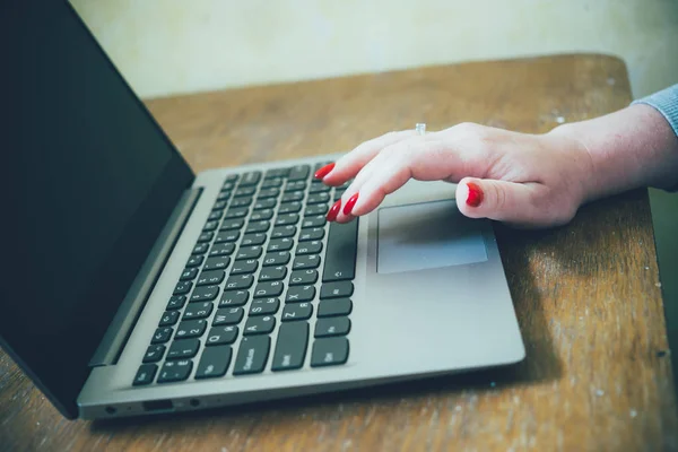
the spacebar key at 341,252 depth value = 24.9 inches.
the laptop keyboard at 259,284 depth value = 24.3 inches.
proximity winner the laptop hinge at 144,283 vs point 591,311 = Point 591,311.
